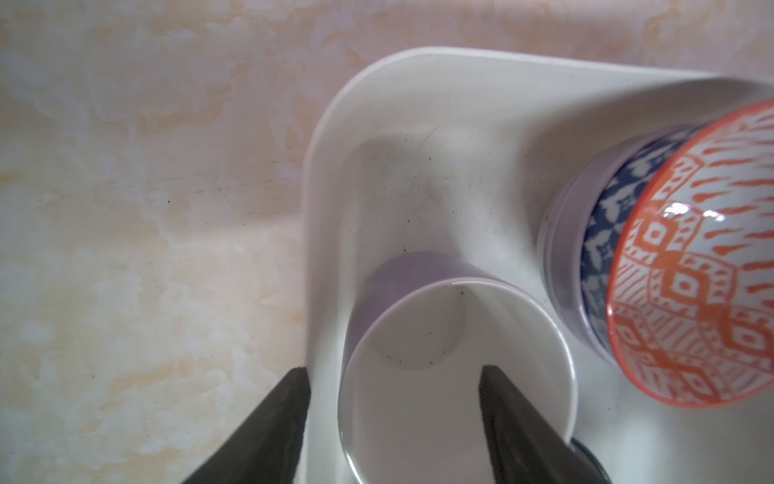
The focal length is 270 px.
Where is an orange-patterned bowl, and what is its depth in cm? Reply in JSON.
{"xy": [691, 276], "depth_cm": 15.0}
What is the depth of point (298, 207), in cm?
16.9
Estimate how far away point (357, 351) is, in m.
0.092
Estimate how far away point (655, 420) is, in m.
0.209
